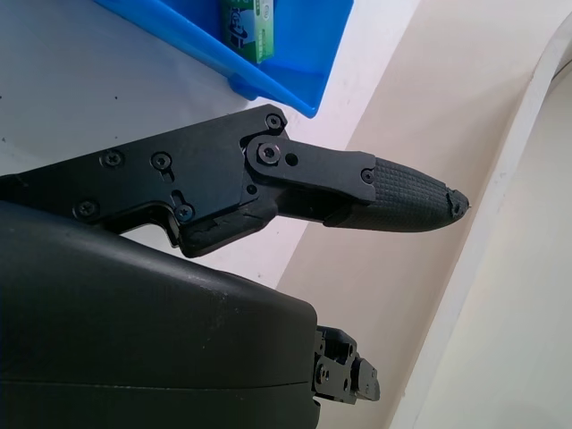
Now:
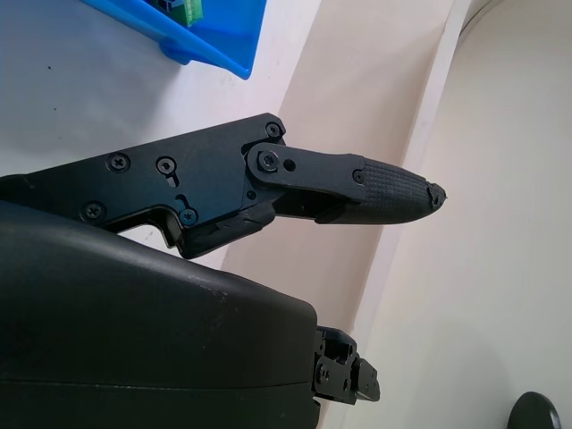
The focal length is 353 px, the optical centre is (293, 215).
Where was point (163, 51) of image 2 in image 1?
[231, 86]
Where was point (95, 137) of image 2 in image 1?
hidden
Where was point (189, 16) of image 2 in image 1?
[260, 53]
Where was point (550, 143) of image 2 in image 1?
out of view
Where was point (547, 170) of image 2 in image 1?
out of view
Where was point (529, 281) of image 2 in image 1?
out of view
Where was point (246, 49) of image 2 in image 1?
[314, 88]
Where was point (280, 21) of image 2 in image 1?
[353, 62]
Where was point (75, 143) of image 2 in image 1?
hidden
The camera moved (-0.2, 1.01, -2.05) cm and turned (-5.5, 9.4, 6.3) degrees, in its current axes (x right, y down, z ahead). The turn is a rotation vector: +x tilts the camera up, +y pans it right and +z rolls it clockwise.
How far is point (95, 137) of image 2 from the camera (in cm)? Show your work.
Same point in image 1: hidden, so can't triangulate
Estimated depth ≈ 24.9 cm
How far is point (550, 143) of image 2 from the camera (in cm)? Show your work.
Same point in image 1: out of view, so can't triangulate
Estimated depth ≈ 62.4 cm
